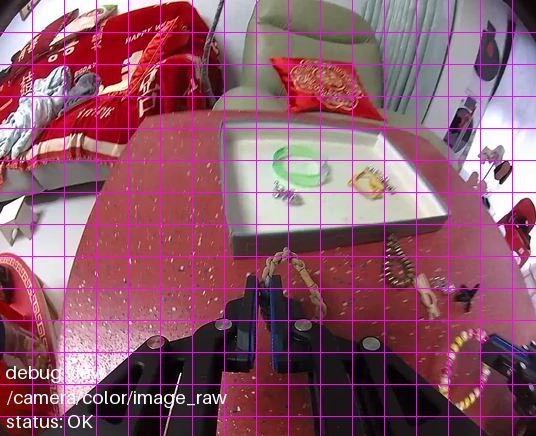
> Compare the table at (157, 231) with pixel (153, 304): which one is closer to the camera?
pixel (153, 304)
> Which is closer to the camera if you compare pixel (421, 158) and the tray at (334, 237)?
tray at (334, 237)
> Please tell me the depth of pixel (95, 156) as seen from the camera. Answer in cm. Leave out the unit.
61.1
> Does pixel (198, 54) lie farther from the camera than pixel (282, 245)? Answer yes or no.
Yes
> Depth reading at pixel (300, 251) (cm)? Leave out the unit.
16.0
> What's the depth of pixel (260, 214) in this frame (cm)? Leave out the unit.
17.9
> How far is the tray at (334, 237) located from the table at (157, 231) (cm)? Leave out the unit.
13.9
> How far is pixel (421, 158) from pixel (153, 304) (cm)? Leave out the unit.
45.8
